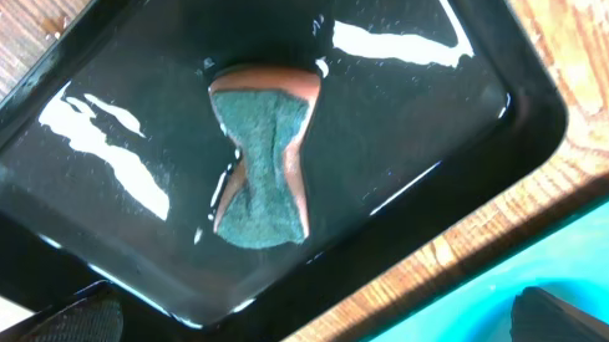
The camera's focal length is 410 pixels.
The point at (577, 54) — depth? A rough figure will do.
Looks like 0.21 m.
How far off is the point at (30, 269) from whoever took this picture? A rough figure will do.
It's 0.22 m away.
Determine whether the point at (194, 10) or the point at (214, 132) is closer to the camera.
Going with the point at (194, 10).
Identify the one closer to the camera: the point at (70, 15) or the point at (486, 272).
I'd say the point at (70, 15).
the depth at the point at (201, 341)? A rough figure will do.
Its depth is about 0.28 m.
